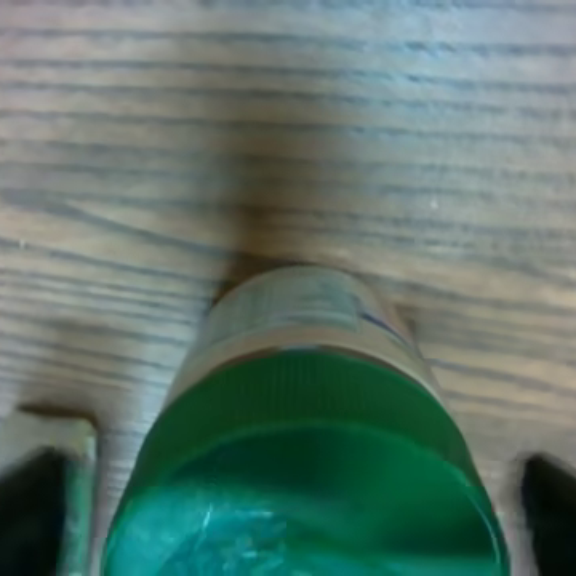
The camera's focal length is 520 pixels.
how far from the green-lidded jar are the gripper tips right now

Approximately 2.3 cm

